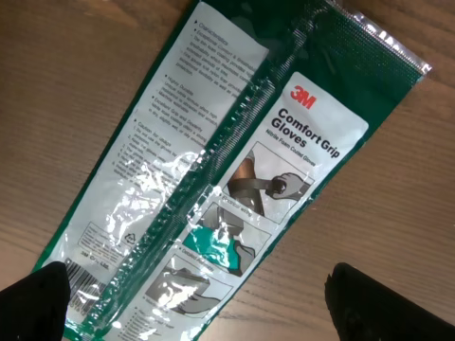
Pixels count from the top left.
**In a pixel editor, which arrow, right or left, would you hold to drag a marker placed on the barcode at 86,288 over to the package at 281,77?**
Right.

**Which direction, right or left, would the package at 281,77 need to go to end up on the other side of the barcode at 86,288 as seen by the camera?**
Left.

